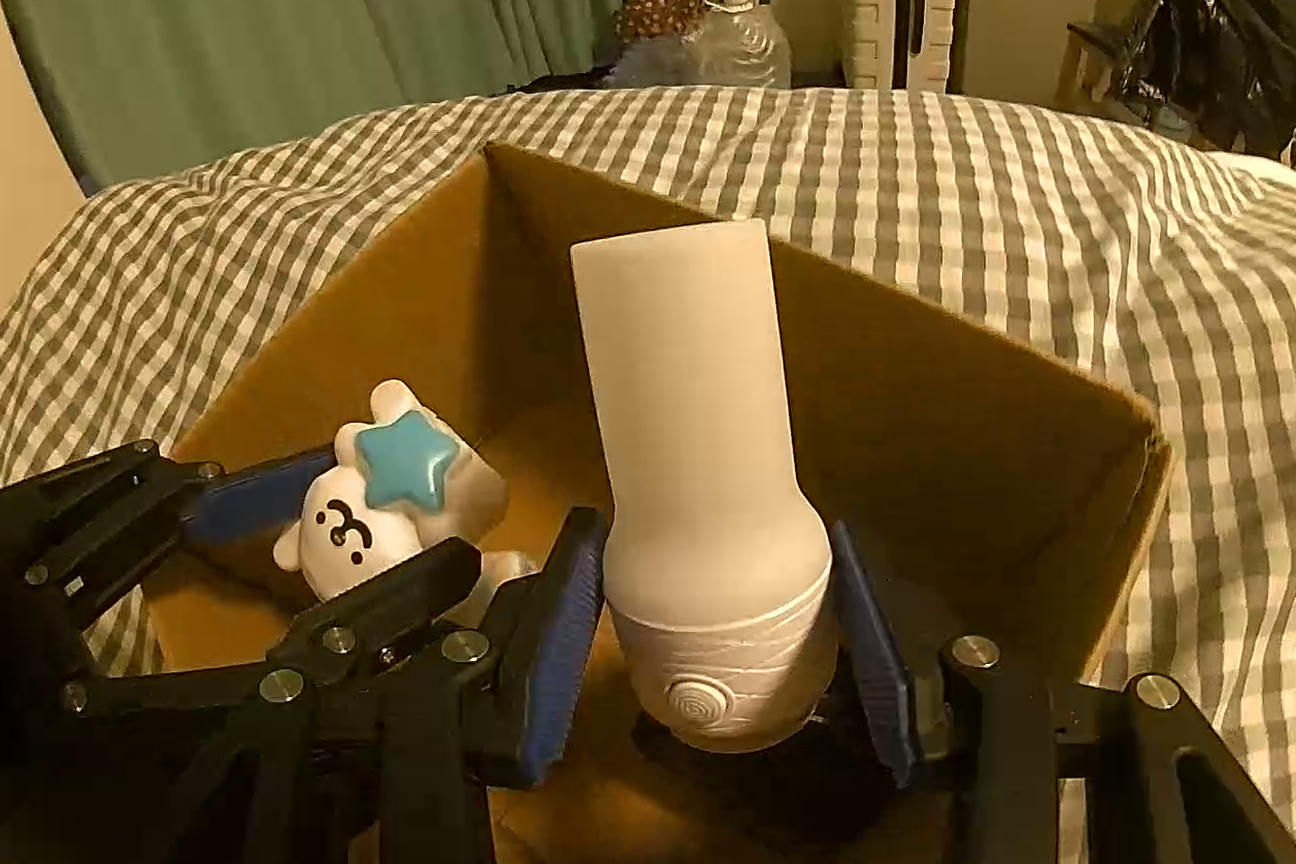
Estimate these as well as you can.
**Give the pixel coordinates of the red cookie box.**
No red cookie box in view, so I can't say.

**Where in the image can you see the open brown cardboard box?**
(x=927, y=394)

